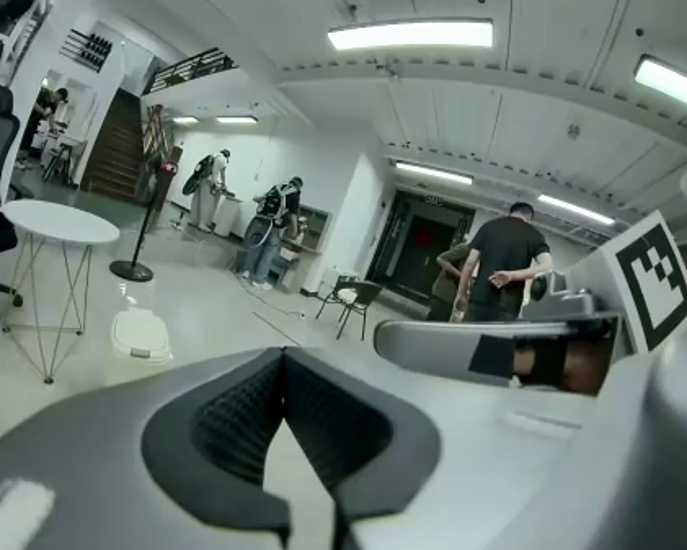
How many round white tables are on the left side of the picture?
There is one round white table on the left.

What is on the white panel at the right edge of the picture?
It is a black and white square marker with a blocky pattern.

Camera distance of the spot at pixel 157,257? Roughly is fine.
2.2 meters

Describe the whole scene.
This is a bright indoor room with white walls, a pale floor and long ceiling lights, seen through a wide-angle lens. Several people are standing around, some wearing backpacks and working at tables near the wall. A grey gripper with black jaws fills the bottom of the view, and there is a staircase at the back left.

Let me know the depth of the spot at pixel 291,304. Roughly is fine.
3.1 meters

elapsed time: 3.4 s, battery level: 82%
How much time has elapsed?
The elapsed time is 3.4 s.

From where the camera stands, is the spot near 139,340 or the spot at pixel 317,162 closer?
The spot near 139,340

